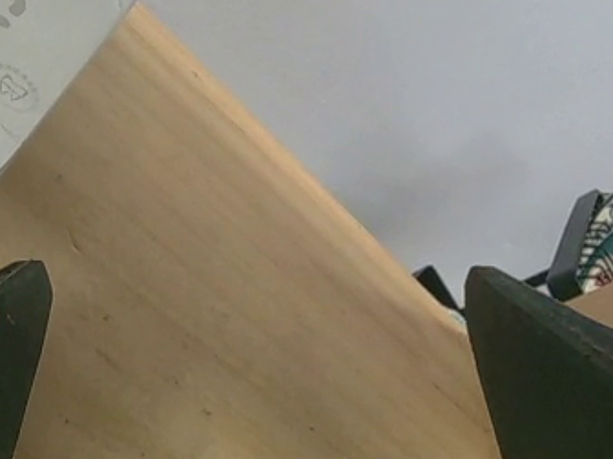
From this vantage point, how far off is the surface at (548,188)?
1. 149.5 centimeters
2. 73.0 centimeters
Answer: 2. 73.0 centimeters
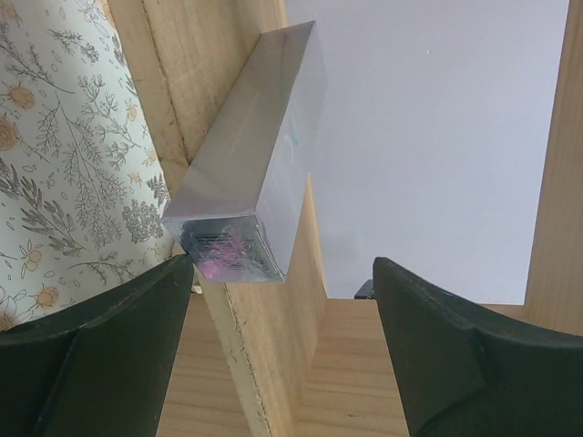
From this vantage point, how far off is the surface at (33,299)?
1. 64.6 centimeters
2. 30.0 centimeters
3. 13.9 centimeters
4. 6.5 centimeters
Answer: 2. 30.0 centimeters
